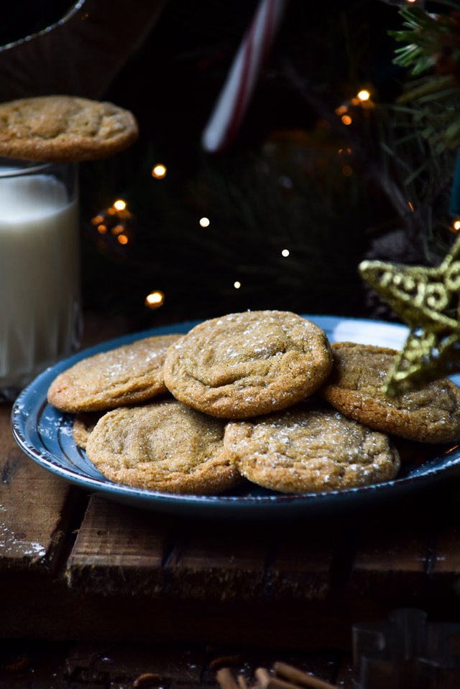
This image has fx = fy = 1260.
- Measure the cookie @ 310,451 for me, longest side.
- Roughly 7.7 centimeters.
- Before I go further, how long is the cracked cookie top @ 248,364?
- Roughly 7.7 centimeters.
- How far is the cracked cookie top @ 248,364 away from the cookie @ 310,451?
- Roughly 5.6 centimeters.
